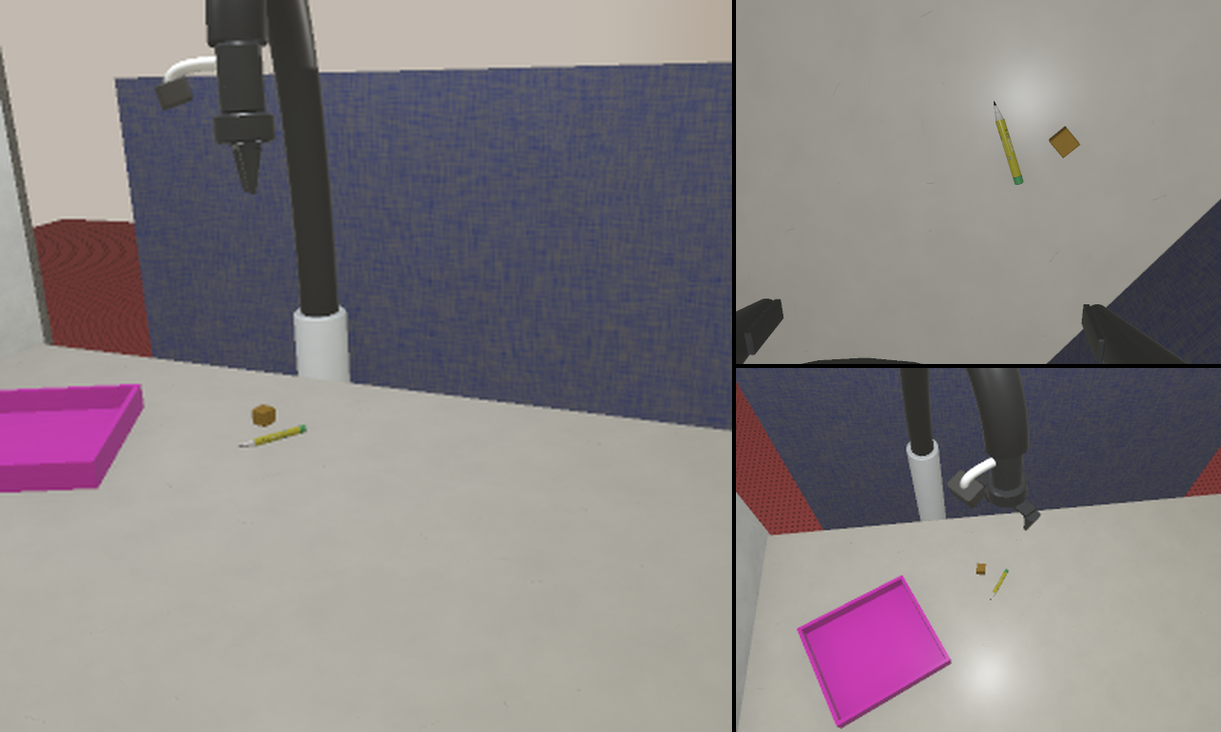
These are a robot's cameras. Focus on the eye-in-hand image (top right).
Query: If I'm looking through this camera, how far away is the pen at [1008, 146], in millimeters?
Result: About 390 mm from the camera.
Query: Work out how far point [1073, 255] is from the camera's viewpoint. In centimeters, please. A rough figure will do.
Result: Close to 42 cm.
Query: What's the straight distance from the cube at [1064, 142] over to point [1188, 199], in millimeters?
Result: Close to 144 mm.
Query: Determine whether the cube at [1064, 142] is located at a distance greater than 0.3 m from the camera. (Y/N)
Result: Y
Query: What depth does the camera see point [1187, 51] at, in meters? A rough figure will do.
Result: 0.35 m, roughly.
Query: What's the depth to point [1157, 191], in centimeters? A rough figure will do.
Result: Roughly 39 cm.
